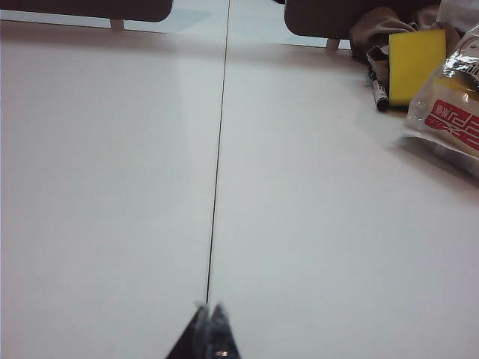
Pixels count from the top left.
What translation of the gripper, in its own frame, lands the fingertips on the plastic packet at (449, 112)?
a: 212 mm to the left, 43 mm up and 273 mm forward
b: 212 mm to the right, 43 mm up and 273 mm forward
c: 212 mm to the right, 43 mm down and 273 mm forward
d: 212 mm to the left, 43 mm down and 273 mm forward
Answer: c: 212 mm to the right, 43 mm down and 273 mm forward
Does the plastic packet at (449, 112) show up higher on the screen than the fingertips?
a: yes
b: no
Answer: a: yes
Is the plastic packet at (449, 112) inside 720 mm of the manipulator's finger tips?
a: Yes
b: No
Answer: a: Yes
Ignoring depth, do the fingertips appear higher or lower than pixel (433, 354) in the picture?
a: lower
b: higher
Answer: b: higher
